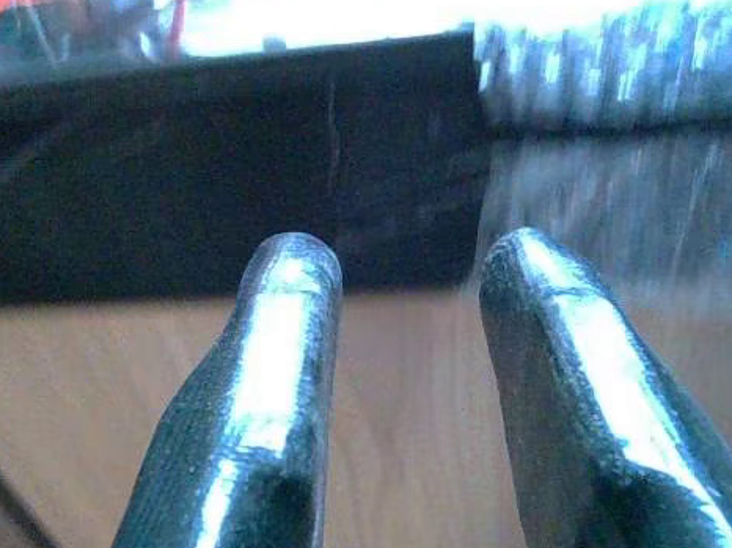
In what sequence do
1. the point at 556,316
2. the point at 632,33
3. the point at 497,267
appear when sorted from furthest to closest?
the point at 632,33 > the point at 497,267 > the point at 556,316

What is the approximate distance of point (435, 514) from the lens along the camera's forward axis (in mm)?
404

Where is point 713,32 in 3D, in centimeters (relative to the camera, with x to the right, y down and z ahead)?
(9.3, -6.5, 16.3)

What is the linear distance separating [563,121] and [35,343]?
0.294 metres

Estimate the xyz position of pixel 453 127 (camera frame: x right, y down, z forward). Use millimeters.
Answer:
(28, -47, 199)

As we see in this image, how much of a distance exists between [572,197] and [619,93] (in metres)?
0.035

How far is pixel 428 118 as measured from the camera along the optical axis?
0.650 feet

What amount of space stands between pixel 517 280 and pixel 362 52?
0.422ft

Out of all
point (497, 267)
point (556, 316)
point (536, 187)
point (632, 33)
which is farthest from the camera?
point (536, 187)

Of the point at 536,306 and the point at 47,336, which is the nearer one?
the point at 536,306

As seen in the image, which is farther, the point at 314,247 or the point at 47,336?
the point at 47,336

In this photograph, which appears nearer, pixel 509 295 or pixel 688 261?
pixel 509 295

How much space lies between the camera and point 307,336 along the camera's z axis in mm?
69

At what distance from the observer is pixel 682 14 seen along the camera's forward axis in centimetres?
16.3

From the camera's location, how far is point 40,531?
1.551 feet

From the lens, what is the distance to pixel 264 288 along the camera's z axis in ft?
0.251

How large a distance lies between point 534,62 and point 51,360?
0.300 metres

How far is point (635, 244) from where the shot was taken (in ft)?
0.663

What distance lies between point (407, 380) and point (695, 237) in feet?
0.539

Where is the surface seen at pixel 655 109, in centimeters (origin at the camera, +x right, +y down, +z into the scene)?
(8.3, -4.7, 17.6)

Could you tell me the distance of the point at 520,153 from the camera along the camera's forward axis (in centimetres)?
19.5

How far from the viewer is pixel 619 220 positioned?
0.647 feet
